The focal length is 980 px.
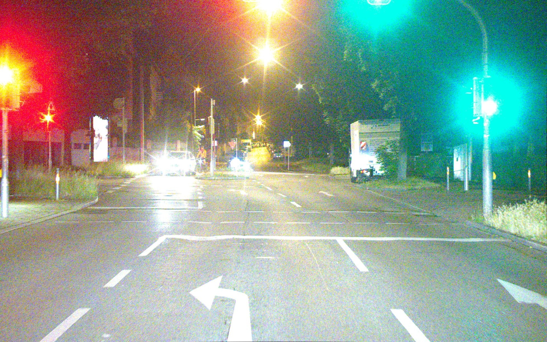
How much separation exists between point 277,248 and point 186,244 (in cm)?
156

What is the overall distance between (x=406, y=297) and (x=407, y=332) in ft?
6.99

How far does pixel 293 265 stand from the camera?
13.3 metres

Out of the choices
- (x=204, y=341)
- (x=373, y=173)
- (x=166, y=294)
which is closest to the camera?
(x=204, y=341)

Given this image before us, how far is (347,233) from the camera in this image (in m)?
18.2

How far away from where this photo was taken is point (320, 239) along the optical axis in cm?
1689

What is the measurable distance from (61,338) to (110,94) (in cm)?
5500

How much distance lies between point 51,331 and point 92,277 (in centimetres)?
341

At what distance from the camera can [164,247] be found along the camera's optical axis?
49.5ft

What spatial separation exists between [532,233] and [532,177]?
2483 centimetres

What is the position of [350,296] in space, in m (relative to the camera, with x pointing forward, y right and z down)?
(10.34, 0.83, 1.36)

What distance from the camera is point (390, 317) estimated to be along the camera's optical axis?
8914mm

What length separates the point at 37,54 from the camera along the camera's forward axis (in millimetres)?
32139

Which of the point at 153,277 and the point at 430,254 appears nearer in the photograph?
the point at 153,277

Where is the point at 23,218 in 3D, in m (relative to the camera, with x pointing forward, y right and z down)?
(20.97, -5.34, 1.08)

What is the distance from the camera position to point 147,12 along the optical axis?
3291 cm

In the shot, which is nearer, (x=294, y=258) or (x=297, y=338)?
(x=297, y=338)

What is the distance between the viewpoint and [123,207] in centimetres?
2608

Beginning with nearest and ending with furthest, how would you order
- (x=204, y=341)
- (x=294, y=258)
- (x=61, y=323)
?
(x=204, y=341)
(x=61, y=323)
(x=294, y=258)

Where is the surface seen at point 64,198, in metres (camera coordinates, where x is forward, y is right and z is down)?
(27.63, -5.86, 0.88)

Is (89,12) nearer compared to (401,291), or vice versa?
(401,291)

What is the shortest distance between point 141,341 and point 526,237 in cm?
1051

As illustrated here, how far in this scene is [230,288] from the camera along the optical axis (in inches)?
427
